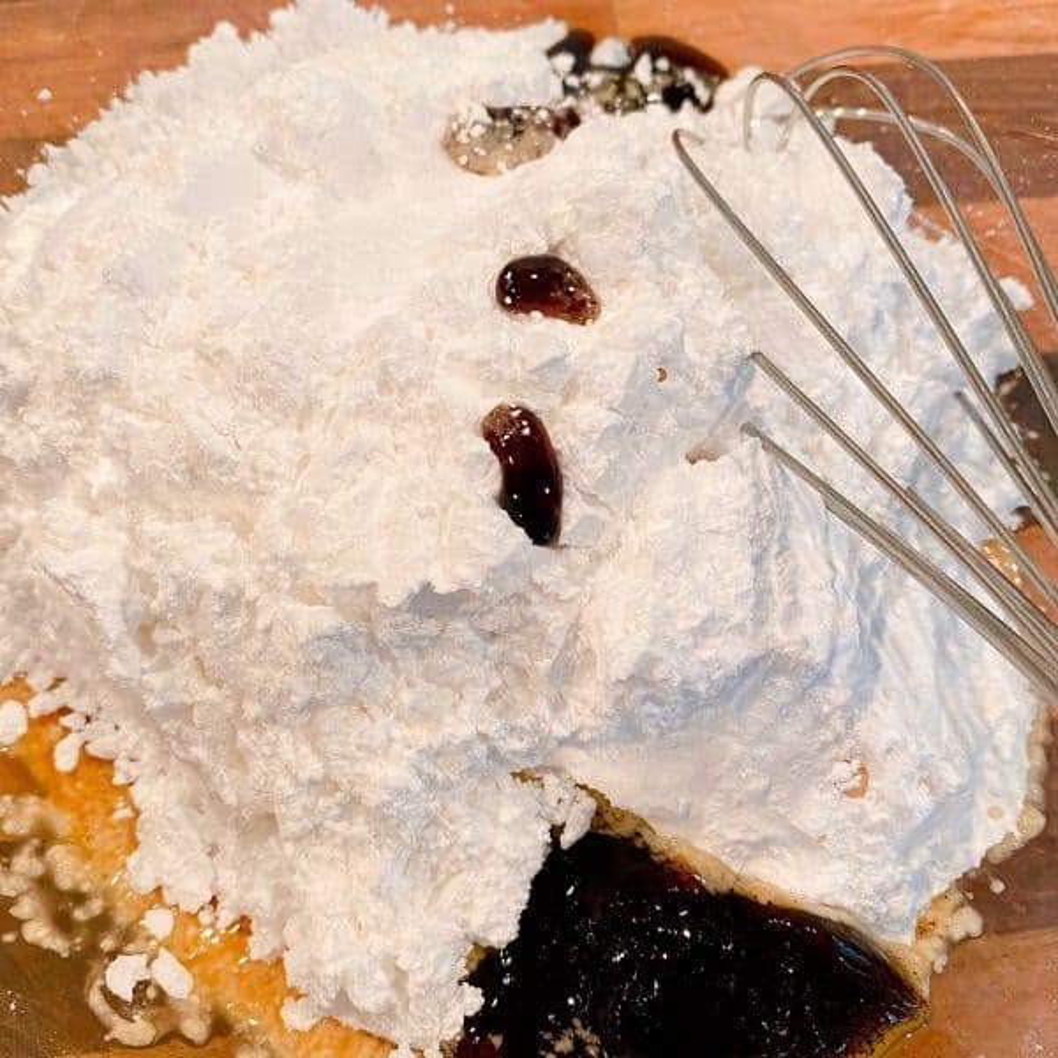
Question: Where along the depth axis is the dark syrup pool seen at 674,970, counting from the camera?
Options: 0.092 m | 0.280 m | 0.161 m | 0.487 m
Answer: 0.280 m

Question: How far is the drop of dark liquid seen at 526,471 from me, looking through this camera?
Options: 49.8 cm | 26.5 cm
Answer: 26.5 cm

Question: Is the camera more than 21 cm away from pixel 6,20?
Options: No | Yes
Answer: Yes

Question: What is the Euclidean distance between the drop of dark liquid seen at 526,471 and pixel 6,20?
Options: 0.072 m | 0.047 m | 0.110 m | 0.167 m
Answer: 0.167 m

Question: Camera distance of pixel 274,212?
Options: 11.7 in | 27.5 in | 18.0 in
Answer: 11.7 in

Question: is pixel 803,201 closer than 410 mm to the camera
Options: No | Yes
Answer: Yes

